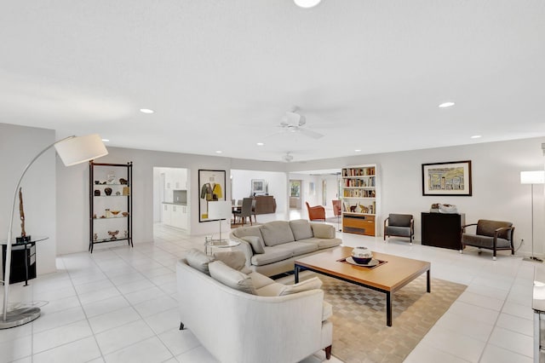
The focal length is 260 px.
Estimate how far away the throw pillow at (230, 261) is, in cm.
303.5
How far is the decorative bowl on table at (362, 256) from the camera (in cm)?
345.5
